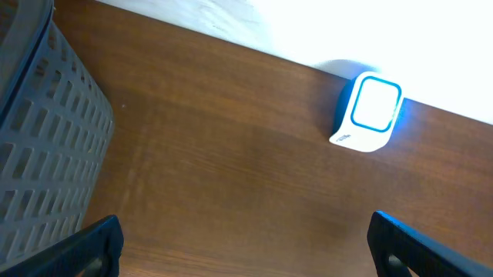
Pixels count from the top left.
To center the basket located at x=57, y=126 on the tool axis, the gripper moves 19.3 cm to the left and 2.7 cm down.
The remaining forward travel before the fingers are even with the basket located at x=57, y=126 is 16.2 cm.
